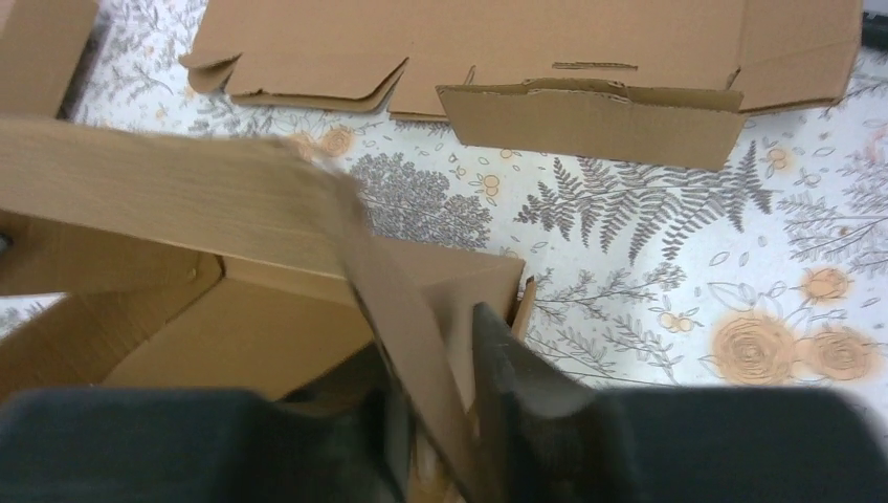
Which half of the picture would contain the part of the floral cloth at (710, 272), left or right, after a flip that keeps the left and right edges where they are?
right
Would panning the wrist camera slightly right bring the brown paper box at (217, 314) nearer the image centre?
no
